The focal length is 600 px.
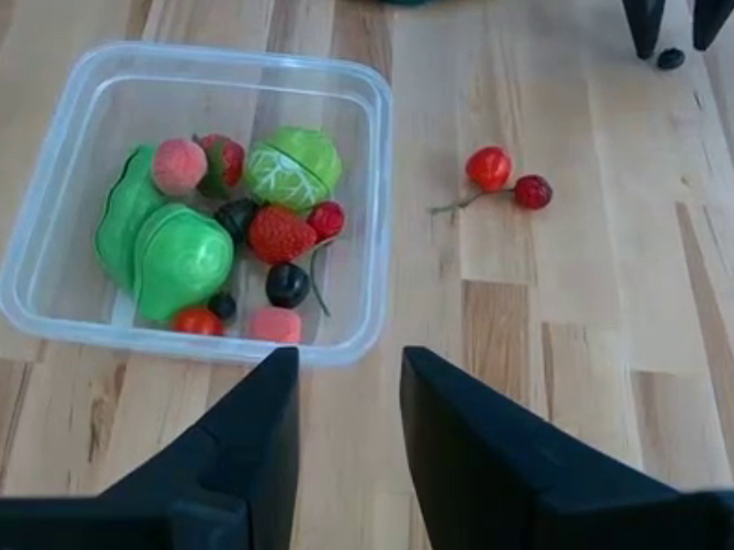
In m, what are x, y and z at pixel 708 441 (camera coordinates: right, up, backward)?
(0.176, -0.086, -0.334)

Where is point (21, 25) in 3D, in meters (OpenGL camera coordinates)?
(-0.252, 0.183, -0.408)

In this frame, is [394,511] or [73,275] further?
[73,275]

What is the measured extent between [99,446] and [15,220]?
0.497ft

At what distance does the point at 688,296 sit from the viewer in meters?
0.373

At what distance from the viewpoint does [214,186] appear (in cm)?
34.7

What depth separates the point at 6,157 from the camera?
35.6 centimetres

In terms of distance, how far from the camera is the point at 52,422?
0.290m

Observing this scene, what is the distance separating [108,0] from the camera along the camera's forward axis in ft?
1.408

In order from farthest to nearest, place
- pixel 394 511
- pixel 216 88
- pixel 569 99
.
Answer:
1. pixel 569 99
2. pixel 216 88
3. pixel 394 511

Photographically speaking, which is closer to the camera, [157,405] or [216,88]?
[157,405]

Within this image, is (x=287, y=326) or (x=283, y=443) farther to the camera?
(x=287, y=326)

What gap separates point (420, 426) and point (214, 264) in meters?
0.228

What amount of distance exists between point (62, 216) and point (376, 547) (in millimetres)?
253

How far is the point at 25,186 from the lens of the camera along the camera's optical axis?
1.146 feet

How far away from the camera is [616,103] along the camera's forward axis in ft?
1.432

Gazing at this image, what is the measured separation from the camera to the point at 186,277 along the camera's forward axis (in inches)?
11.69

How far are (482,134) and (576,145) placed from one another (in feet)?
0.206

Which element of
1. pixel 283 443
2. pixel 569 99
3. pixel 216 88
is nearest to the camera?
pixel 283 443

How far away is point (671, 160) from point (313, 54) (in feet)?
0.827

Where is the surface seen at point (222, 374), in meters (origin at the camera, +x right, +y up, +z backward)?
(-0.078, -0.053, -0.314)

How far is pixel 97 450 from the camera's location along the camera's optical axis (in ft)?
0.944

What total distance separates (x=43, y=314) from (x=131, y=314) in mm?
49
